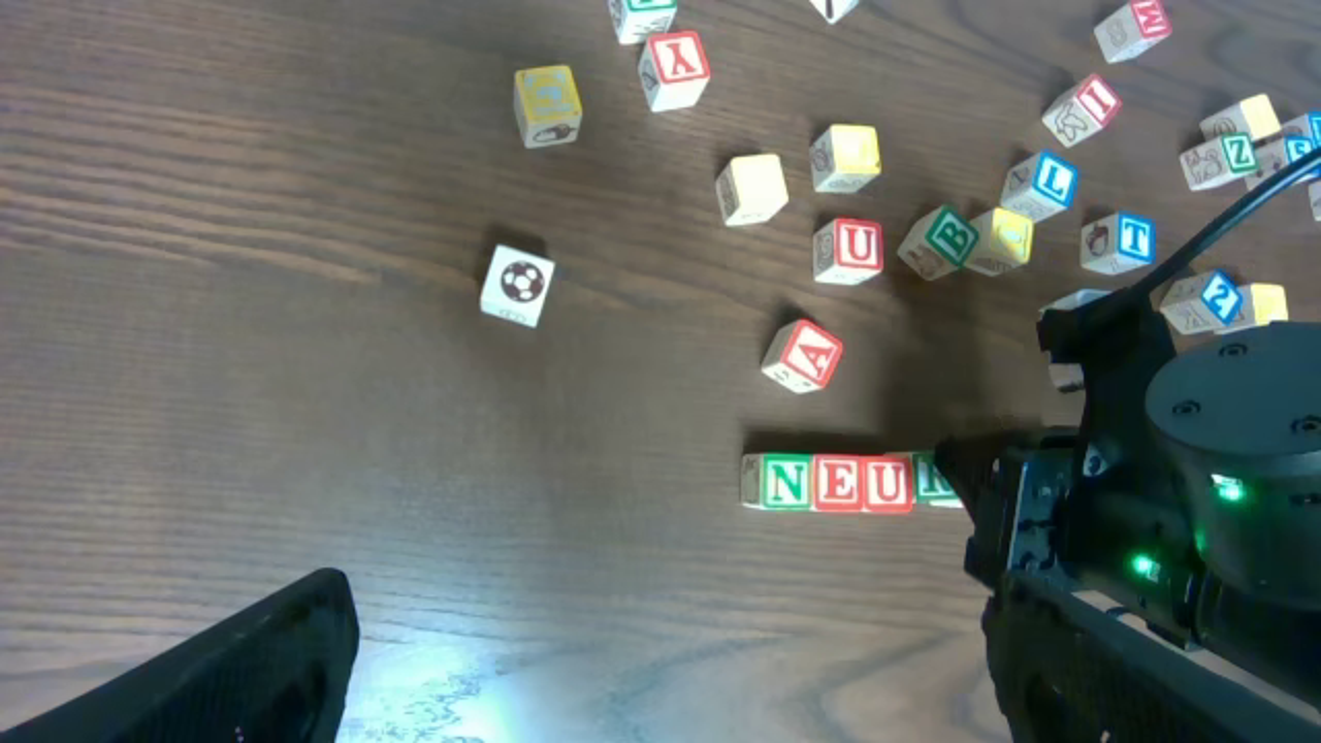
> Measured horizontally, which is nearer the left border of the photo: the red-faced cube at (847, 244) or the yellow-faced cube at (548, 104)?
The yellow-faced cube
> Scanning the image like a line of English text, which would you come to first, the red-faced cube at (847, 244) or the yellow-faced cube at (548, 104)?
The yellow-faced cube
